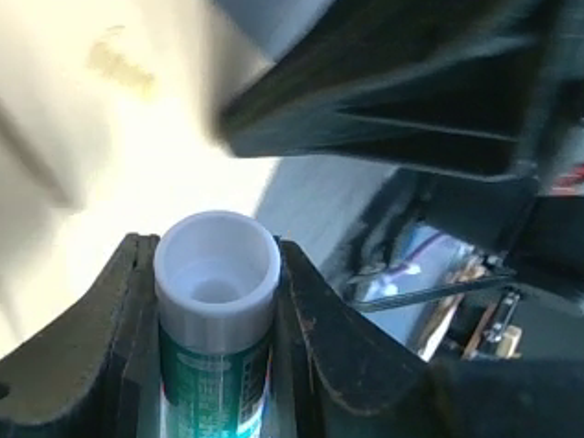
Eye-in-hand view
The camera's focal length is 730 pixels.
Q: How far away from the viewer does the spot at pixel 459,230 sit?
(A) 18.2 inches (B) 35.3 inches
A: (A) 18.2 inches
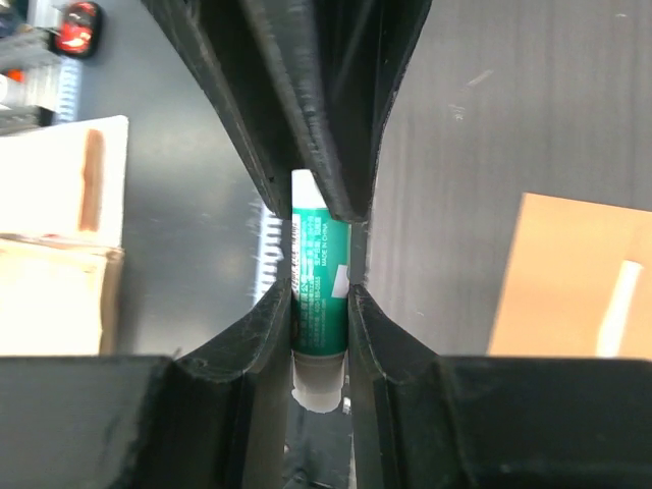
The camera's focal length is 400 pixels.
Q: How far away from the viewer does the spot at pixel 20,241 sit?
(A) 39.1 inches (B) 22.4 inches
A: (B) 22.4 inches
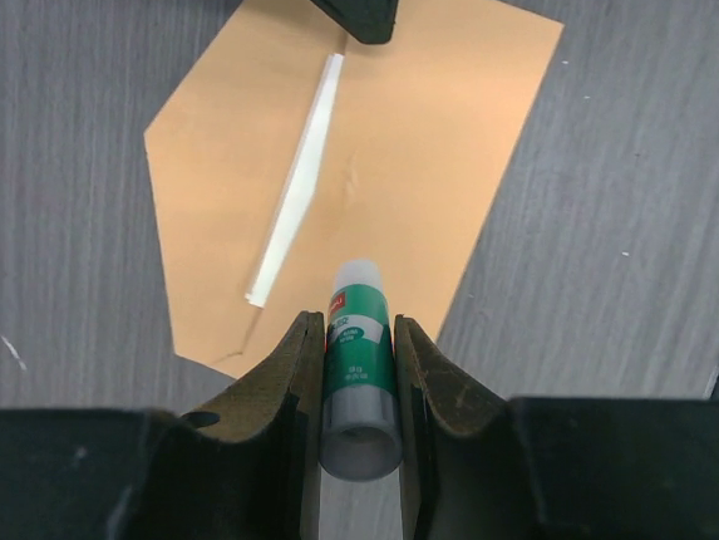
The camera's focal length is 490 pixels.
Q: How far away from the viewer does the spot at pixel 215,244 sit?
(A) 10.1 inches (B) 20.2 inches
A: (A) 10.1 inches
